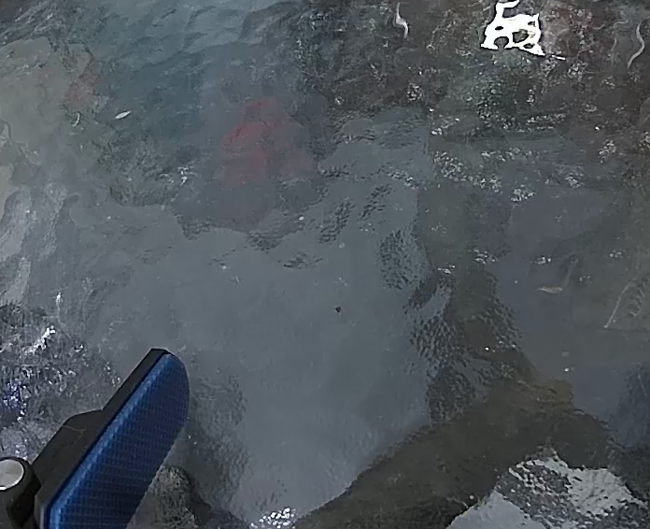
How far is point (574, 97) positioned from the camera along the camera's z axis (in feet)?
0.489

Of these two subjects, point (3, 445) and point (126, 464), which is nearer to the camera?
point (126, 464)

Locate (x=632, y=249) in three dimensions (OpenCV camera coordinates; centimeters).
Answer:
(7.4, -0.2, 12.4)

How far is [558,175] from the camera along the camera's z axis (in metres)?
0.137

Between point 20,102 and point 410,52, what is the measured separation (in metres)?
0.143

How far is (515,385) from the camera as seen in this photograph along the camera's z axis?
114 mm

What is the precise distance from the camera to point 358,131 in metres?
0.154

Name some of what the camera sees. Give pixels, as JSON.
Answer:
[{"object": "round glass table", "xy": [332, 140]}]

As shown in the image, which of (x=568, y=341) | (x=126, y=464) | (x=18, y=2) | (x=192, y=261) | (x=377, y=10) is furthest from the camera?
(x=18, y=2)

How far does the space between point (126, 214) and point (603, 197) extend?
0.417 ft

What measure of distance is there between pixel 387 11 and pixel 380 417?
133mm

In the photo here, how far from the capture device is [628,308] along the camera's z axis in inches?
4.60

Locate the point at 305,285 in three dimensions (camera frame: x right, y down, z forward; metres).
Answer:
(-0.004, 0.005, 0.134)

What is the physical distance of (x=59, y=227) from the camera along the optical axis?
0.505 feet

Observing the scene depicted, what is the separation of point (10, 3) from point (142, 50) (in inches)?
4.26

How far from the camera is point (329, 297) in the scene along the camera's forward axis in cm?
13.1

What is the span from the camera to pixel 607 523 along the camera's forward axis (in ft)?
0.315

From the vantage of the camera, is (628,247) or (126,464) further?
(628,247)
